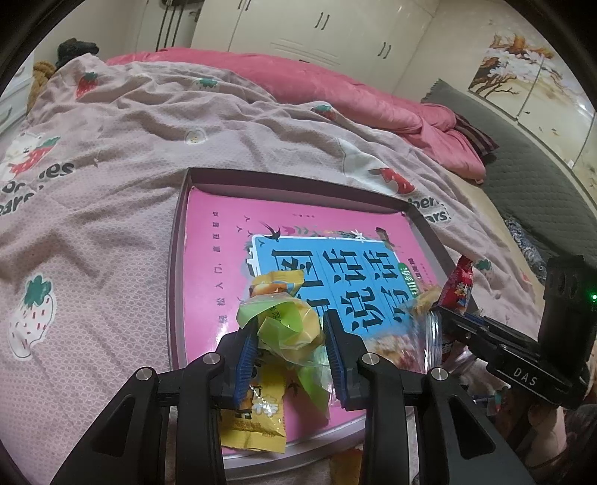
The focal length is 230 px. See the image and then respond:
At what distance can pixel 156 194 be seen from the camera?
18.0 centimetres

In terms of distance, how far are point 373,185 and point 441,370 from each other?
1.073 ft

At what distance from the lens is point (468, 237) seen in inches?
13.11

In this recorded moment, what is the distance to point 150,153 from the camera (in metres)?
0.209

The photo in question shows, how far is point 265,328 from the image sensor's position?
0.321ft

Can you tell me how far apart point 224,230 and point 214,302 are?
6.8 centimetres

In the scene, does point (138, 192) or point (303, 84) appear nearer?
point (138, 192)

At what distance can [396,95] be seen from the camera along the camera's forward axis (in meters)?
2.153

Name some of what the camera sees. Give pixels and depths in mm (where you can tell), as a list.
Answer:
- clear bag (396, 343)
- tray (175, 284): 128 mm
- yellow packet (258, 418): 90 mm

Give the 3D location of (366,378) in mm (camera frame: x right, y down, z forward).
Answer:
(26, 44, 71)

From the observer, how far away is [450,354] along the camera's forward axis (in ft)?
0.571

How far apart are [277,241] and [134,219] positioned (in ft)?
0.416

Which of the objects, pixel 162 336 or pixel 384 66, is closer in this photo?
pixel 162 336

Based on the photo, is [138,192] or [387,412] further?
[138,192]

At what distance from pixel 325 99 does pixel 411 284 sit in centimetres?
54.7

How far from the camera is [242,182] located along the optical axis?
0.213 metres

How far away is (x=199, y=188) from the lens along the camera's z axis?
0.643 feet

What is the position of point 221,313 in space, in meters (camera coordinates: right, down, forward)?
(-0.048, 0.038, 0.145)
